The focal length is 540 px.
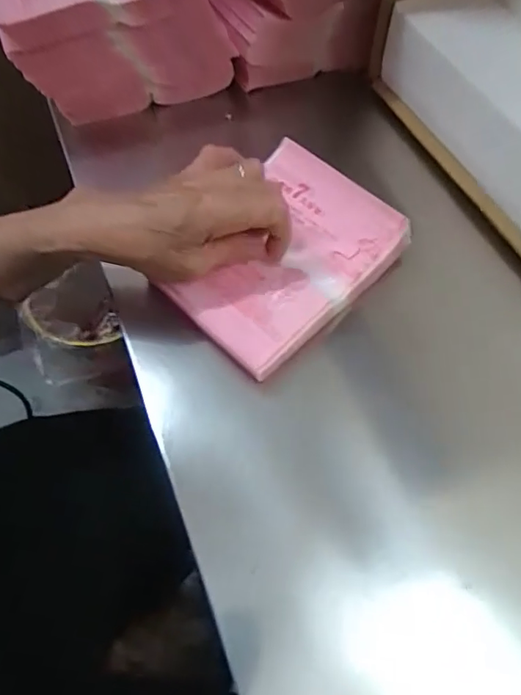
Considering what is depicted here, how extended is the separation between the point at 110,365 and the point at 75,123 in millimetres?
541

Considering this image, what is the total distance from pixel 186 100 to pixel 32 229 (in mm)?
232

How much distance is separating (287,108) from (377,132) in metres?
0.088

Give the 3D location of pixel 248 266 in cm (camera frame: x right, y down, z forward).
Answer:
(-0.8, -5.8, 38.0)

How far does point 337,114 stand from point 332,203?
137mm

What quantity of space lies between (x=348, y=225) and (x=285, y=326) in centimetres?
10.1

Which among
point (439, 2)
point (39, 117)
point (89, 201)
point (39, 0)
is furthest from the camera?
point (39, 117)

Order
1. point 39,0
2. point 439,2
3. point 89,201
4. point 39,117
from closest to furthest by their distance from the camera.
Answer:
point 89,201
point 39,0
point 439,2
point 39,117

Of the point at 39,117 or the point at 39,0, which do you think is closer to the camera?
the point at 39,0

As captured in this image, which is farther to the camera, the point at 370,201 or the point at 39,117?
the point at 39,117

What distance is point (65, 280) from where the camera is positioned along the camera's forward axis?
0.926 metres

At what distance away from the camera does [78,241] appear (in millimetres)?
330

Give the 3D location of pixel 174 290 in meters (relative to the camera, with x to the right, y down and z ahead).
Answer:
(-0.058, -0.039, 0.369)

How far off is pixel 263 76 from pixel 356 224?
197mm

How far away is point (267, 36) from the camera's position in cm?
45.8

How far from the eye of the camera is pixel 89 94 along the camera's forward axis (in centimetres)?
44.7

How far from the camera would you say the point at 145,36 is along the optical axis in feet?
1.372

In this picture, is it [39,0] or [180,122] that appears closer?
[39,0]

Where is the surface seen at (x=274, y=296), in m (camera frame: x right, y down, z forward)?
(0.011, -0.036, 0.377)

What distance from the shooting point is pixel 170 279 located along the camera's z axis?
1.164 ft

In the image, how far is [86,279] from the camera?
0.926 m

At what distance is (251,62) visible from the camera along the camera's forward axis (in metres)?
0.479

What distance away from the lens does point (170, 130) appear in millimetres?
501
